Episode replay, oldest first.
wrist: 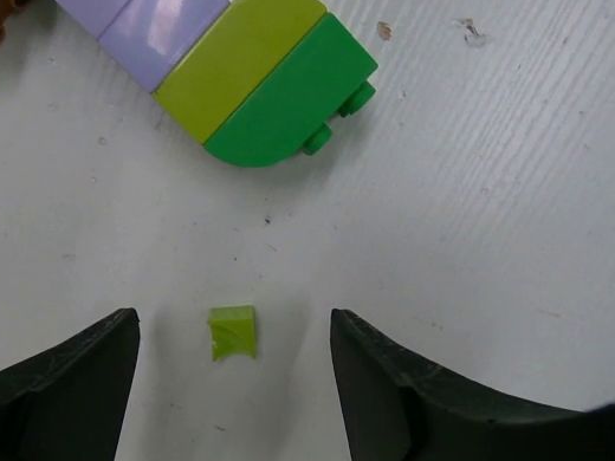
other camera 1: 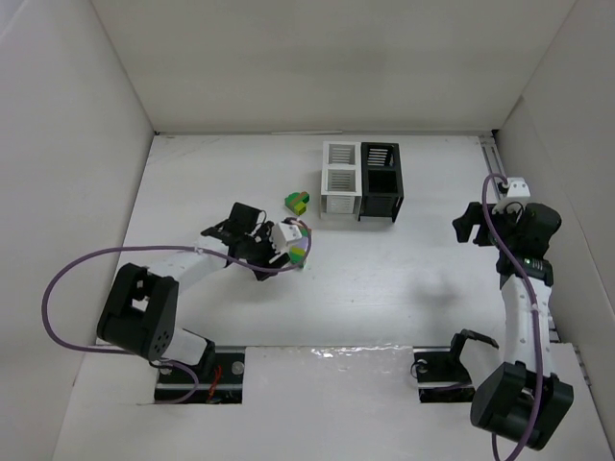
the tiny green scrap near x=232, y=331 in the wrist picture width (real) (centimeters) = 1.6
